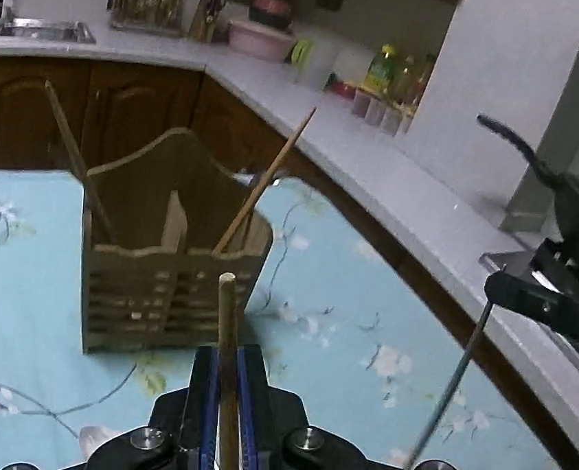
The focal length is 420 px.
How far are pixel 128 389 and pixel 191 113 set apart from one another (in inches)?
46.16

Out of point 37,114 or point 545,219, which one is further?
point 37,114

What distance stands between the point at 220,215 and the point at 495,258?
0.50 metres

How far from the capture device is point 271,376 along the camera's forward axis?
15.33 inches

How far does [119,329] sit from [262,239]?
0.14 m

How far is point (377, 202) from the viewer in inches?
27.91

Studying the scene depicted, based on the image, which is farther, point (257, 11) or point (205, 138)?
point (257, 11)

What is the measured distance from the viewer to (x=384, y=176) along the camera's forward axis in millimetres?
831

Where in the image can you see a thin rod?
[447, 391]

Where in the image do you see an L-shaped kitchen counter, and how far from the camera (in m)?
(354, 130), 1.077 m

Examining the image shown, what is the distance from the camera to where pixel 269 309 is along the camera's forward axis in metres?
0.47

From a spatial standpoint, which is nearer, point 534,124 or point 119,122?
point 534,124

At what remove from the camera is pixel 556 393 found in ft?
1.43

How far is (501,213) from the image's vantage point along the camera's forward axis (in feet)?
2.74

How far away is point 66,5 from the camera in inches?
51.80

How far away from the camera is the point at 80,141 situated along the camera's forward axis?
3.928 feet

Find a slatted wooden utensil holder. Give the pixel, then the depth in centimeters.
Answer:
(169, 274), 31.6 centimeters

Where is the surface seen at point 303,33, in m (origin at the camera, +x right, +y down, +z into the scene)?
(0.085, -0.882, 1.715)

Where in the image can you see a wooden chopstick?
(227, 322)

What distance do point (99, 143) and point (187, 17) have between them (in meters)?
0.74

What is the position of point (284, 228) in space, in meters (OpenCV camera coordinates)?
(-0.007, -0.009, 0.627)
